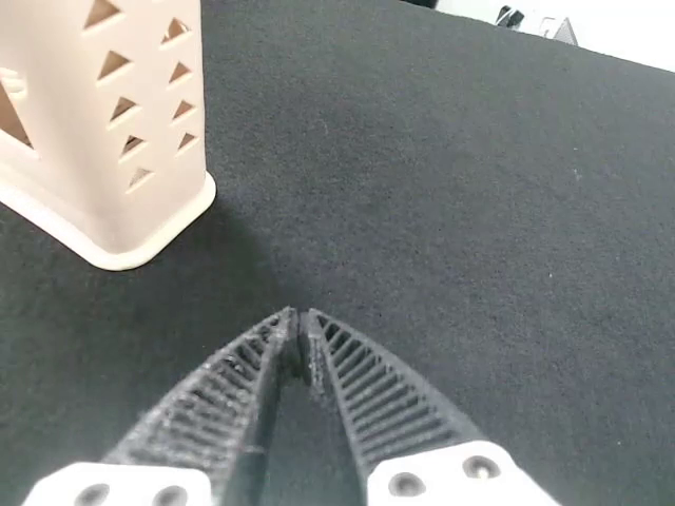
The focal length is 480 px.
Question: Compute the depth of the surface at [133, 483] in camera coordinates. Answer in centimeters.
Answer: It's roughly 7.6 cm from the lens.

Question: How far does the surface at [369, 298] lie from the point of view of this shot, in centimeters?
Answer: 21.4 cm or so.

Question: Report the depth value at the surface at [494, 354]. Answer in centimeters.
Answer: Roughly 20.7 cm.

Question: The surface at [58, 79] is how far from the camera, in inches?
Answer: It's 5.1 in away.

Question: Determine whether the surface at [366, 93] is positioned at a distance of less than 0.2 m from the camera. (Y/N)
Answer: N.

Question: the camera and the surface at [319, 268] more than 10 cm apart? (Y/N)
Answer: Y.

